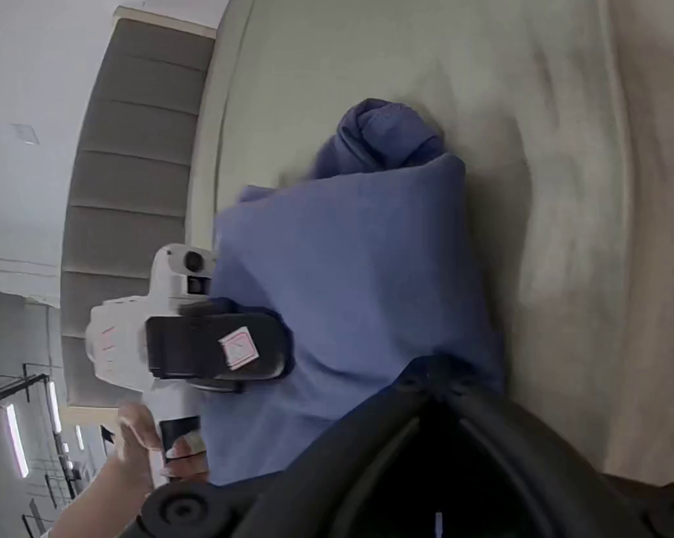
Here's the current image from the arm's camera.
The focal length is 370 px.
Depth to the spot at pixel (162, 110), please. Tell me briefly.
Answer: Close to 967 millimeters.
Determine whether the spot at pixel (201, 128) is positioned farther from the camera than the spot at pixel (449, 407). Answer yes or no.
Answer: Yes.
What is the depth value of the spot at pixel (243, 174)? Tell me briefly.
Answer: The spot at pixel (243, 174) sits about 340 millimeters away.
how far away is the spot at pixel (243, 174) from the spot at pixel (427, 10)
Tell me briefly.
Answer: ~254 millimeters
